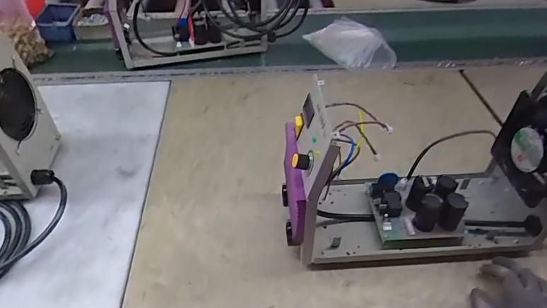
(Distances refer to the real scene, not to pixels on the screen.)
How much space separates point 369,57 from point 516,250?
2.019 ft

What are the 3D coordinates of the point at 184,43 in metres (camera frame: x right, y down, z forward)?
(-0.228, -0.284, 1.009)

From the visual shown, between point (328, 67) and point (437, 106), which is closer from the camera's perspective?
point (437, 106)

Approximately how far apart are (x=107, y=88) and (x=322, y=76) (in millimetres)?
513

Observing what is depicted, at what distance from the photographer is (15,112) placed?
0.621 m

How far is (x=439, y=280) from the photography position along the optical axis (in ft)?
1.830

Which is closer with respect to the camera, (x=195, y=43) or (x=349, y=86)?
(x=349, y=86)

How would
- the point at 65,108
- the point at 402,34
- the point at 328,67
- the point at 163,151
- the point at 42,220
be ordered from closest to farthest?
the point at 42,220 < the point at 163,151 < the point at 65,108 < the point at 328,67 < the point at 402,34

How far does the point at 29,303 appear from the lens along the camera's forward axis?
538 millimetres

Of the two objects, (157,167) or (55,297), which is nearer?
(55,297)

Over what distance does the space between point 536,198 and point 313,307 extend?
344mm

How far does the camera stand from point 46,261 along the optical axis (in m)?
0.586

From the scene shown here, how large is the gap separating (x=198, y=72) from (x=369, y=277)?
649 millimetres

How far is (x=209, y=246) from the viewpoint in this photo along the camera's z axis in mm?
592

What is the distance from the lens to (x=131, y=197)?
2.225 ft

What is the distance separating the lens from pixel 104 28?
1068 millimetres

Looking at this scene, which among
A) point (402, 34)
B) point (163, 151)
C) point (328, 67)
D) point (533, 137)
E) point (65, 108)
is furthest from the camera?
point (402, 34)

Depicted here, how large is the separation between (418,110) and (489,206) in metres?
0.284

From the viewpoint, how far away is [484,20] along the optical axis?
1.155 metres

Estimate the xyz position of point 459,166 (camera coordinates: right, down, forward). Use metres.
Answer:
(0.357, 0.024, 0.753)

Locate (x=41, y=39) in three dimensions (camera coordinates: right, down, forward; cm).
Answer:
(-58.6, -28.8, 99.0)

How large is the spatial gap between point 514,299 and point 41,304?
623 millimetres

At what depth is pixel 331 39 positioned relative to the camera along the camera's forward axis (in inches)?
43.93
